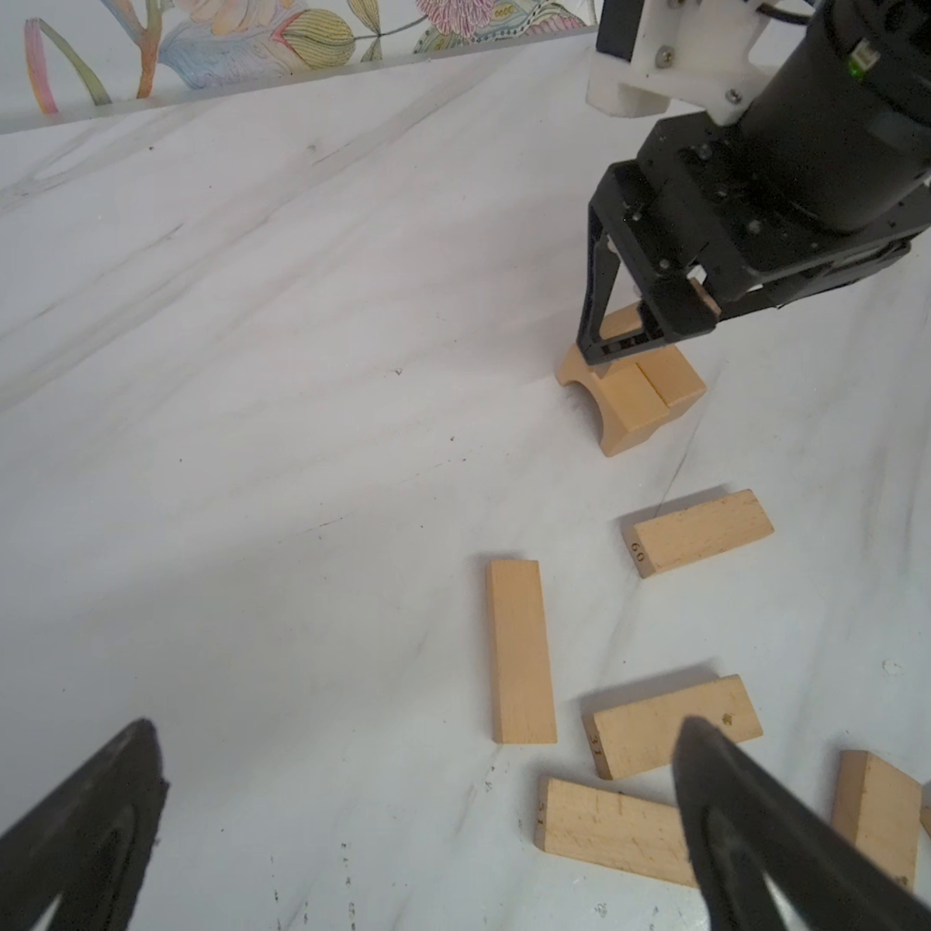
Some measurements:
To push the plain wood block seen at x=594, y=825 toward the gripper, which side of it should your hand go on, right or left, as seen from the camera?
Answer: Right.
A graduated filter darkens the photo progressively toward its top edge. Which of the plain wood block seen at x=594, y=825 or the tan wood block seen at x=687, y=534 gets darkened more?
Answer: The tan wood block.
